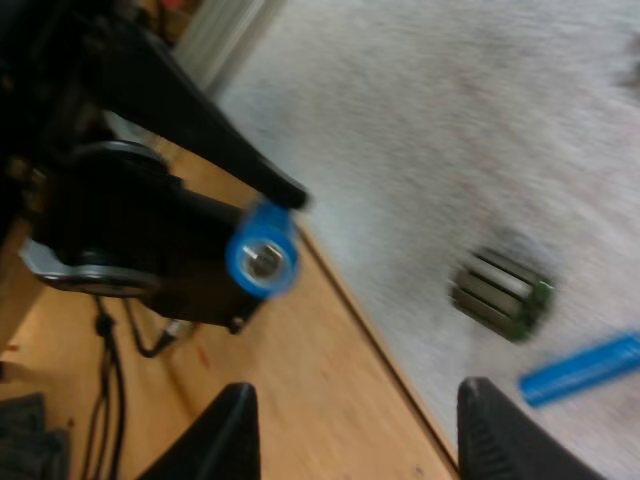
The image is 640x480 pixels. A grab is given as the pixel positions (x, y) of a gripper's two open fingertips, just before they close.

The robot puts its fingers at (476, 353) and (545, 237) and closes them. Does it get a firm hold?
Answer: Yes

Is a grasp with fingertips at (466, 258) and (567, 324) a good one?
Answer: Yes

